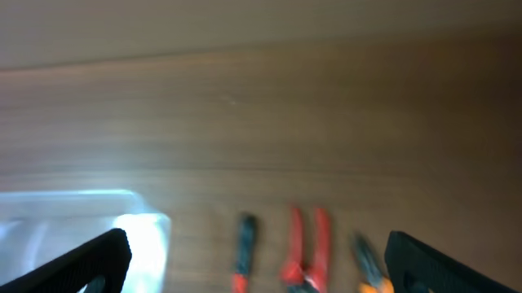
- how far forward along the approach axis is the container at pixel (74, 220) relative to the finger tips
Options: 19.3 inches | 4.6 inches | 39.6 inches | 9.4 inches
- 9.4 inches
- How far left or right should I steer the arm to line up with the screwdriver at pixel (243, 245)?
Options: 0.8 inches to the left | 0.8 inches to the right
- 0.8 inches to the left
- how much to nudge the hand left or right for the container at pixel (74, 220)
Options: 11.0 inches to the left | 11.0 inches to the right
- 11.0 inches to the left
- Project the fingertip-to-screwdriver at pixel (243, 245) vector onto the approach axis: how long is it?
Options: 7.5 inches | 15.0 inches
- 7.5 inches
